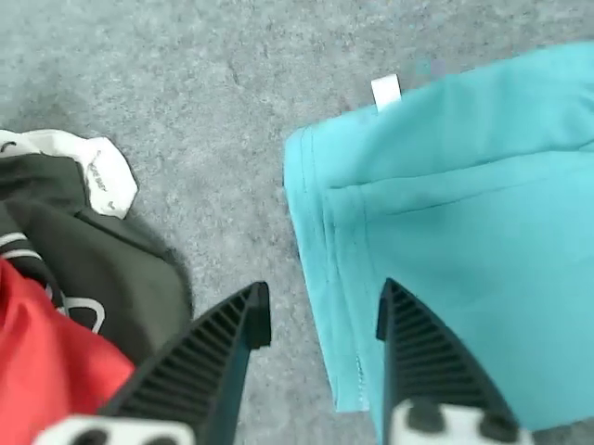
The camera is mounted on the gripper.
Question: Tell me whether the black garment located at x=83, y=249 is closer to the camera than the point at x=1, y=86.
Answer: Yes.

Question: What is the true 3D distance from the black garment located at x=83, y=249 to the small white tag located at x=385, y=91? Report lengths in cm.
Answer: 18.7 cm.

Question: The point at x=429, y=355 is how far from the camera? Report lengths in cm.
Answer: 9.4 cm.

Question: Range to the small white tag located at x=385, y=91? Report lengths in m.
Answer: 0.233 m.

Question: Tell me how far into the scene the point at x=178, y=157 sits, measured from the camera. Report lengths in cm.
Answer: 26.5 cm.

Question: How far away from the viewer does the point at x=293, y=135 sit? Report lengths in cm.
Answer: 24.5 cm.

